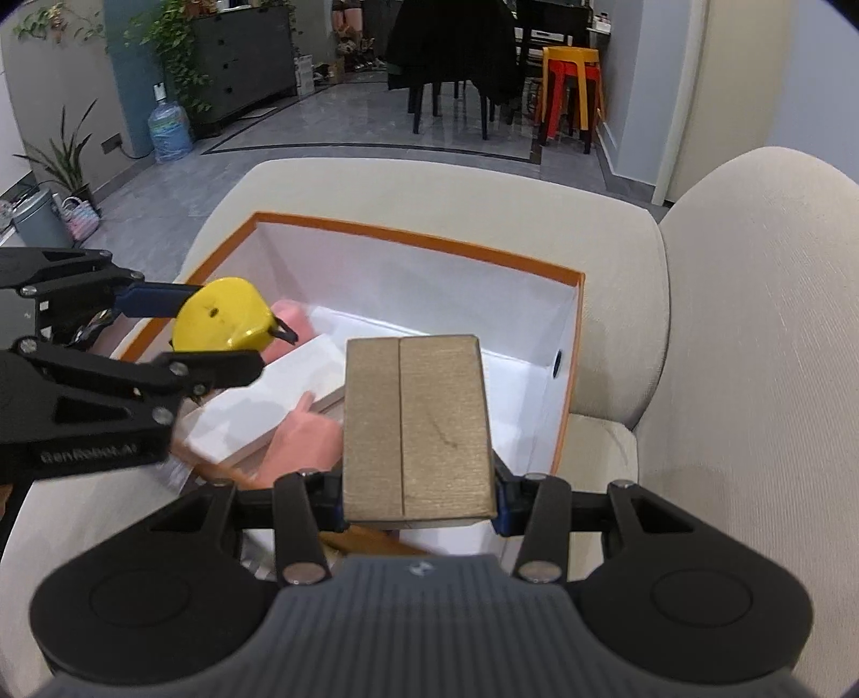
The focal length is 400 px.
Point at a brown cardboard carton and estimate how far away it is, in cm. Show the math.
Location: (416, 424)
Endpoints: (344, 434), (489, 429)
Span in pixels = √((489 − 344)² + (434 − 429)²) = 145 px
Physical span ≈ 3.8 cm
Distance = focal length × physical span ÷ span in pixels = 400 × 3.8 ÷ 145 = 10.5 cm
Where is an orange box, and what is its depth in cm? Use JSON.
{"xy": [408, 245], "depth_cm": 30.0}
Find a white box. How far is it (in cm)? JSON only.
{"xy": [269, 408], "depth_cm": 29.3}
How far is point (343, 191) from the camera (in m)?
0.452
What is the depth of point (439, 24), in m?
1.429
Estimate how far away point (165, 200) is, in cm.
165.0
